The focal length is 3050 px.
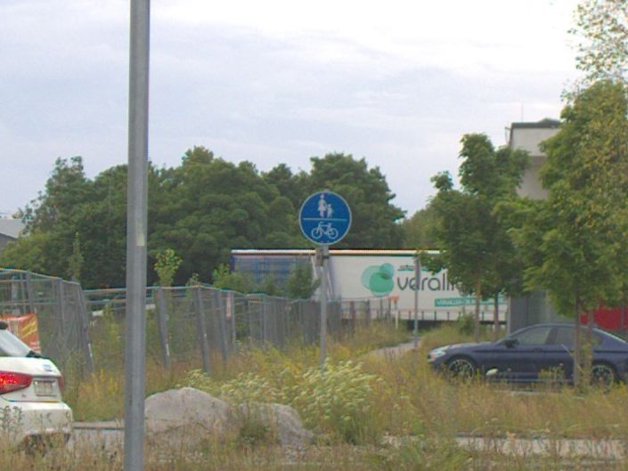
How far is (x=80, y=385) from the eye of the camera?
83.4 ft

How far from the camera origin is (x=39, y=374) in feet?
83.3

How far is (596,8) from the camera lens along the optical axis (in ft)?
119

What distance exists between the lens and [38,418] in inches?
891

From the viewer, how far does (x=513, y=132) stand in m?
69.3

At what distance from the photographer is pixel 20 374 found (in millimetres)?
25425

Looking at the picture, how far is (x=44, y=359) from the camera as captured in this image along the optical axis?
25473mm

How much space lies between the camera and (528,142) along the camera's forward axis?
228 ft
